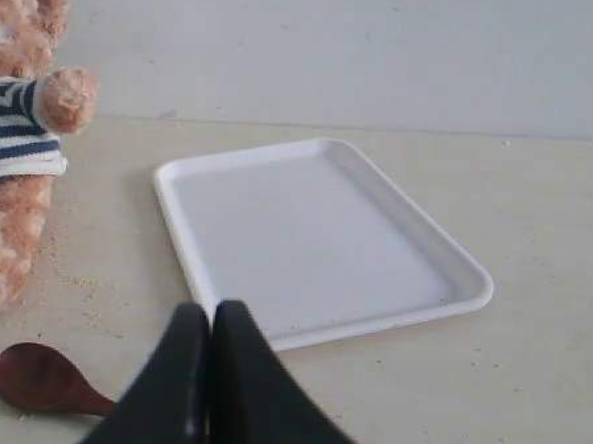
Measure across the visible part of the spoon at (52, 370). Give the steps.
Real size ≈ 3.9 cm
Opposite edges: (51, 412), (54, 348)
Size in the image = √((54 − 51)² + (412 − 348)²) = 64 px
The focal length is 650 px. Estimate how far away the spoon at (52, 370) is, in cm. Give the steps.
Distance from the camera = focal length × real size ÷ size in the image = 650 × 3.9 ÷ 64 = 39.6 cm
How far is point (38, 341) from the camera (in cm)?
41.9
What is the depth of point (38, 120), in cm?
43.5
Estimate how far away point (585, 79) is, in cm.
61.2
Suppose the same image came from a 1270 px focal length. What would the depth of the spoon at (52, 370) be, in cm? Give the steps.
Distance from the camera = focal length × real size ÷ size in the image = 1270 × 3.9 ÷ 64 = 77.4 cm
